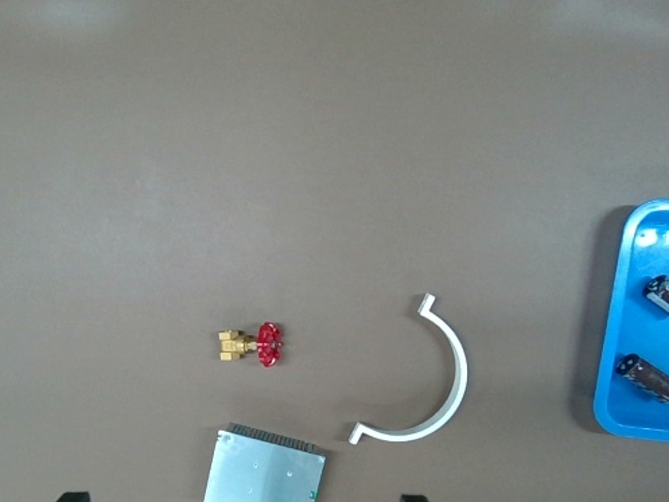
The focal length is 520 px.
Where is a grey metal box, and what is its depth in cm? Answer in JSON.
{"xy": [265, 474], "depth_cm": 62.0}
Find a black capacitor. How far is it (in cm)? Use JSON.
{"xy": [633, 368], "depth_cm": 57.5}
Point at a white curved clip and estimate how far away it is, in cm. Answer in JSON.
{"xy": [444, 413], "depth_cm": 60.5}
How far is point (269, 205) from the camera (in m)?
0.621
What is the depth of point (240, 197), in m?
0.623
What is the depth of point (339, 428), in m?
0.642
